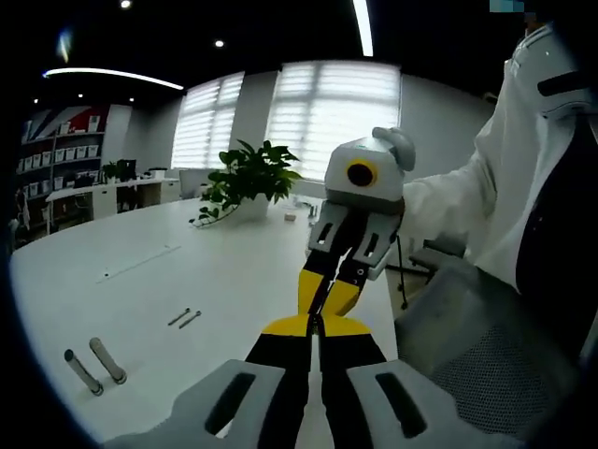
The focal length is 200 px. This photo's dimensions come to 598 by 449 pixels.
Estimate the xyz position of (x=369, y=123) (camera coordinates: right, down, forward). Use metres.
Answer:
(0.716, -1.296, 2.140)

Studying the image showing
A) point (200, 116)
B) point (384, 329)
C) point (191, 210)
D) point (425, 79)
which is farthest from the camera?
point (200, 116)

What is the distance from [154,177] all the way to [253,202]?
321.1cm

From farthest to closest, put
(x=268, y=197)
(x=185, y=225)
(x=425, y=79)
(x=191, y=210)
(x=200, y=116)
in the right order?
(x=200, y=116)
(x=425, y=79)
(x=191, y=210)
(x=268, y=197)
(x=185, y=225)

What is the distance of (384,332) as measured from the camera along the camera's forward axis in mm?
292

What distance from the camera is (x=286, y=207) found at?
127.8 centimetres

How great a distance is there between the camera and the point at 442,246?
71.64 inches

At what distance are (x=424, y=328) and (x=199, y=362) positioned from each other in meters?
0.332

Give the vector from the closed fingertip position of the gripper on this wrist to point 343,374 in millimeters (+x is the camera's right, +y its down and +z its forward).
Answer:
(8, -7, -60)

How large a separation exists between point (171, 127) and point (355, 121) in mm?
3779

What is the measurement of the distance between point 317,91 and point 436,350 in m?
2.851

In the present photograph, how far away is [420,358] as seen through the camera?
0.217 metres

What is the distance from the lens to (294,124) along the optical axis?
2.388 m

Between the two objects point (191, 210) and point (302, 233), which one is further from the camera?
point (191, 210)

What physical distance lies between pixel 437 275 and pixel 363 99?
2.531 meters

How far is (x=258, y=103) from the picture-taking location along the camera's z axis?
2.420m

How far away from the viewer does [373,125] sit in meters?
2.135

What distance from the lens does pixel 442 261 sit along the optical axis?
1.535 meters

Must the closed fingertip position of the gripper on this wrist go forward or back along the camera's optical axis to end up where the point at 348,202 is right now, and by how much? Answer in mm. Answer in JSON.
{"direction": "forward", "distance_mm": 77}

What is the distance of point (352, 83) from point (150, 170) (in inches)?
140.21

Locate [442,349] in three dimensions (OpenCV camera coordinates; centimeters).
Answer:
(18.5, 17.1, 19.6)

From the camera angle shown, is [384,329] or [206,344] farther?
[384,329]

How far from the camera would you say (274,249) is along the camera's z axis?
1.934 ft

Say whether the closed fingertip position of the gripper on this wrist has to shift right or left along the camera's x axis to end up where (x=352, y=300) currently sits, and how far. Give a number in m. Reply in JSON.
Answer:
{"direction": "right", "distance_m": 0.028}

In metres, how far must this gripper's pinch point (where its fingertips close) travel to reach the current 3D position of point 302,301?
0.034

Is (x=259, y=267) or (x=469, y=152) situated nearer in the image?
(x=259, y=267)

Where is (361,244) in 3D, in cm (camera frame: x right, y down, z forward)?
(4.4, 1.4, 17.1)
